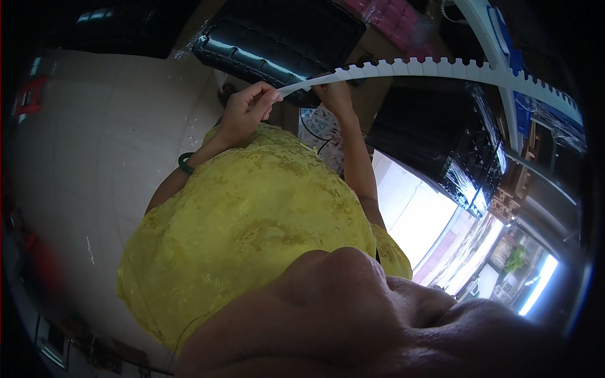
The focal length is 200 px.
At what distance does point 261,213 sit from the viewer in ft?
0.767

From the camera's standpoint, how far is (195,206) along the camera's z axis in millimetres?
203

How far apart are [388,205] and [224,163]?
1.938 m

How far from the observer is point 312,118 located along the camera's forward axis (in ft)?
3.529

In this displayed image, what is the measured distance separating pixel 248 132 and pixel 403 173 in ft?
5.971

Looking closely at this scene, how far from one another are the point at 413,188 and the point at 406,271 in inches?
76.03

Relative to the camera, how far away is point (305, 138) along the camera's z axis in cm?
115.1

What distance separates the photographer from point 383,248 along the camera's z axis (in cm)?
27.8

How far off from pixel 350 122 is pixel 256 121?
21.6cm

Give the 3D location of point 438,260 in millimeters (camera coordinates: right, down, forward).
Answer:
(2770, 1127, 2874)

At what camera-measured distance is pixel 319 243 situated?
21.9 centimetres

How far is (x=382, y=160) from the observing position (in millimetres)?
1574

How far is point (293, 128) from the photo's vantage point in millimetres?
883

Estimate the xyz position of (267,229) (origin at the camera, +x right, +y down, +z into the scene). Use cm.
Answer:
(-3.1, 3.1, 21.8)

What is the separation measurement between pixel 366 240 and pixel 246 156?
0.661ft

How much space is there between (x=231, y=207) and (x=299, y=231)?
8.4 centimetres

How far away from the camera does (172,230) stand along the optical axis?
0.179 metres

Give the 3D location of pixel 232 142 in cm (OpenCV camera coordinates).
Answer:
(-10.1, -9.8, 29.4)
